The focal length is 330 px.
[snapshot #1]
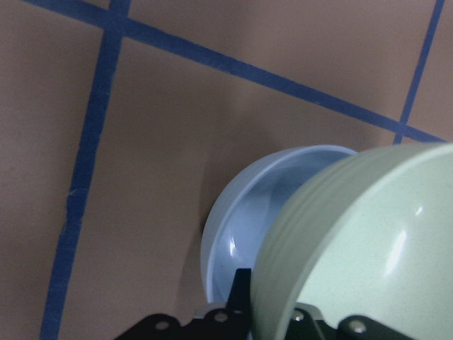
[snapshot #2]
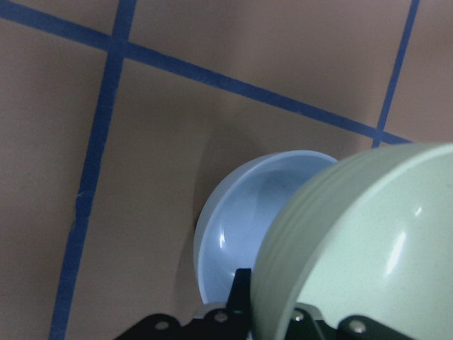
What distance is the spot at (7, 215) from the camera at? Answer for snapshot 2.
19.3 cm.

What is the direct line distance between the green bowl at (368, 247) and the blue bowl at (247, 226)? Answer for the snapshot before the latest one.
8.3 cm.

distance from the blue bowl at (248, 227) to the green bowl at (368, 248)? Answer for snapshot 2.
10.7 cm.

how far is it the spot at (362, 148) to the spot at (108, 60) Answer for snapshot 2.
22.8 cm.

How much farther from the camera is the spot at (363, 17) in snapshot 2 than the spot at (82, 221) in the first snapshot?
8.9 cm.

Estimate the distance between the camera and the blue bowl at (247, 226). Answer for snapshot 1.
22.5 cm.

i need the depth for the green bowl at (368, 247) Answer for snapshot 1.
16.6 cm.

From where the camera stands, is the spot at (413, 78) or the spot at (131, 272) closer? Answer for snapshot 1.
The spot at (131, 272).

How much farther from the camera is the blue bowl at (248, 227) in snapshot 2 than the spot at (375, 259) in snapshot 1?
8.7 cm.

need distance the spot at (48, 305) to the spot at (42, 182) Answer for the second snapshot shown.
8.1 cm.

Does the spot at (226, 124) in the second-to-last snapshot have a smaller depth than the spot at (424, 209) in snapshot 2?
No.

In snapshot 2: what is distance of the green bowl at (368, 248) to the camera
16.5 cm.

